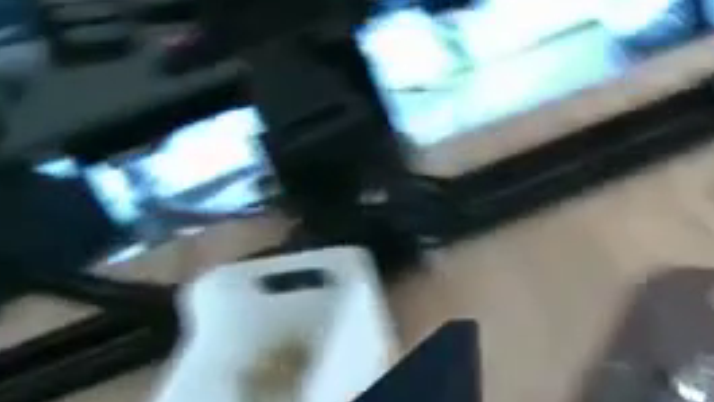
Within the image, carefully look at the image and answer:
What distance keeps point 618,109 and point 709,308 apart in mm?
343

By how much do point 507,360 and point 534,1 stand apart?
293.4cm

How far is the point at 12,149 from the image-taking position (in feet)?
3.571

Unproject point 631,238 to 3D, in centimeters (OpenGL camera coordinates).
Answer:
(20.6, -2.8, -63.0)

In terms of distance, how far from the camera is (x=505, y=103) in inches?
107.49

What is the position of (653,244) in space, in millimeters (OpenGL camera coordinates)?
(219, -32, -617)

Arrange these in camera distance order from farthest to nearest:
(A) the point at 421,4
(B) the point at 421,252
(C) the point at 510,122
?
(C) the point at 510,122, (B) the point at 421,252, (A) the point at 421,4

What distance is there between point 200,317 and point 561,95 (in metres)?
0.402

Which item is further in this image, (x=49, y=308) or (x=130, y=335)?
(x=49, y=308)

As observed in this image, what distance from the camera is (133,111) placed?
42.37 inches

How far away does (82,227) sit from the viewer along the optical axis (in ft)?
6.001

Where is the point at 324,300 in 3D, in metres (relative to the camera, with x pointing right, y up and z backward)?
(-0.019, -0.071, -0.638)

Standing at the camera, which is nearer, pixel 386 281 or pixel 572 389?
pixel 572 389

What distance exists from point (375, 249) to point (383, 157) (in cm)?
7.5

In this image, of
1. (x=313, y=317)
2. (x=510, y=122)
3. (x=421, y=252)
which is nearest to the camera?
(x=313, y=317)

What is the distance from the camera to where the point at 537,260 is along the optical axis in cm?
65.3

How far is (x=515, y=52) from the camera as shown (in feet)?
9.818

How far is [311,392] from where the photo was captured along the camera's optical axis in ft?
1.685

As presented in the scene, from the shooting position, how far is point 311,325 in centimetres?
64.7

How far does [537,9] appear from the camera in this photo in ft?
10.607

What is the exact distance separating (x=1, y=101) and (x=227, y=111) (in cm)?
119.1

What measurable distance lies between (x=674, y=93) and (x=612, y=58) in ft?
6.806
